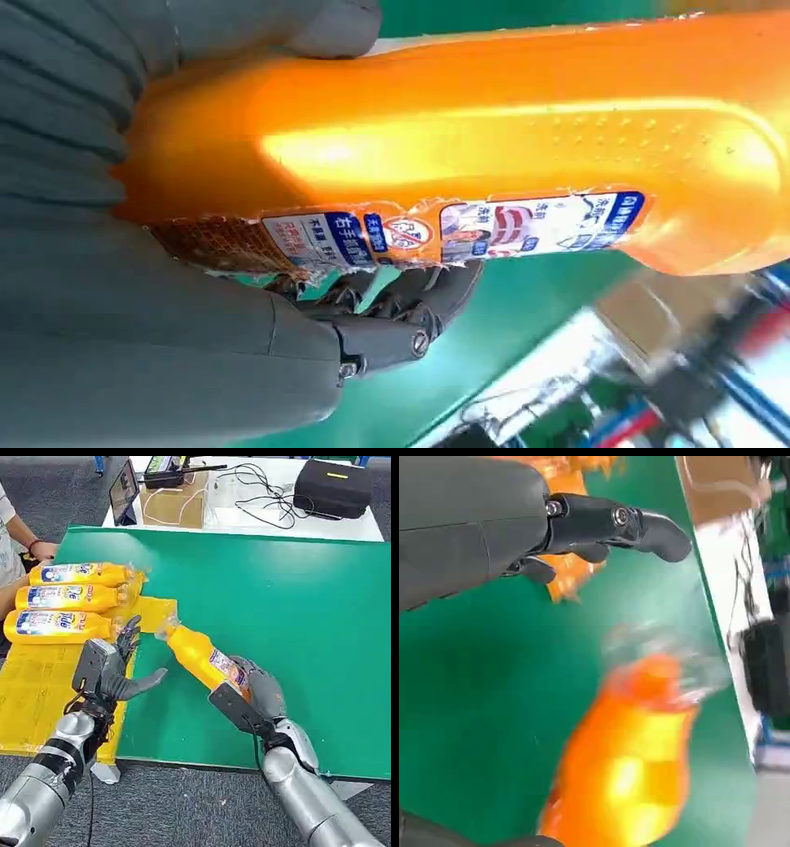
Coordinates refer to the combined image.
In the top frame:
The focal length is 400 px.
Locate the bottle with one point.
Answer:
(485, 140)

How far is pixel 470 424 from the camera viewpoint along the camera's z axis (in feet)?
2.577

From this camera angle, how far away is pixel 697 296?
60.5 centimetres

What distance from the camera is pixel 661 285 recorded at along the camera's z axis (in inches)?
24.92

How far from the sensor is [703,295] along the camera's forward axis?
0.602 metres

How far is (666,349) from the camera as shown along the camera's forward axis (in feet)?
1.994
